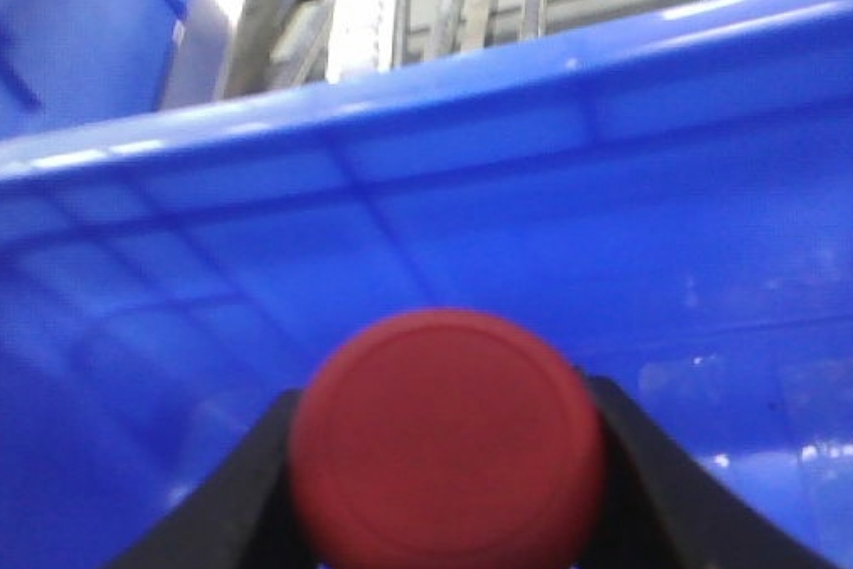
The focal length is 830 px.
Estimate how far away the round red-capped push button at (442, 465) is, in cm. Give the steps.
Actual span ≈ 3.5 cm
Edges: (290, 465), (603, 465)
Apparent span = 603 - 290 = 313 px
Distance = focal length · actual span / apparent span = 830 · 3.5 / 313 = 9.3 cm
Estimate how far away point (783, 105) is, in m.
0.211
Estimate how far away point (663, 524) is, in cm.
7.7
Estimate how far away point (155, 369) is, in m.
0.335
